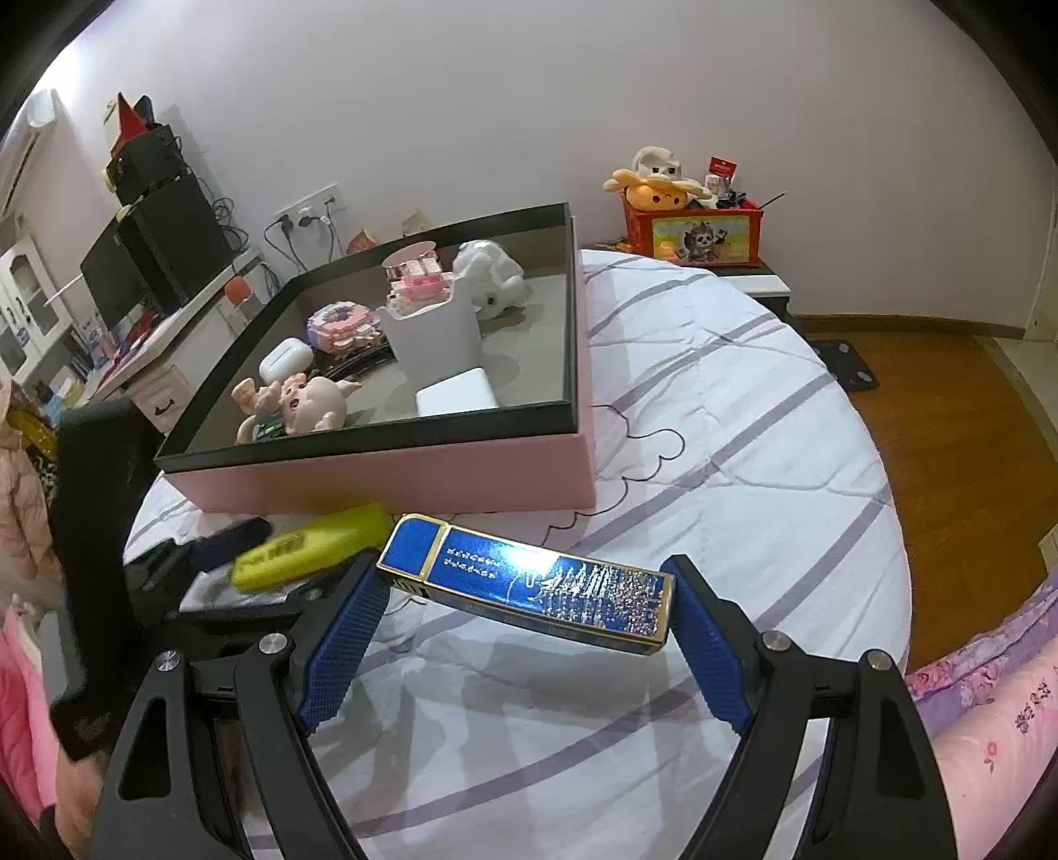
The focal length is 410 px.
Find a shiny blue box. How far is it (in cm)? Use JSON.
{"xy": [593, 601], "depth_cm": 9.7}
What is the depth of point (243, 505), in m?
0.211
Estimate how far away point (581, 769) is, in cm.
10.4
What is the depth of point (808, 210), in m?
0.865
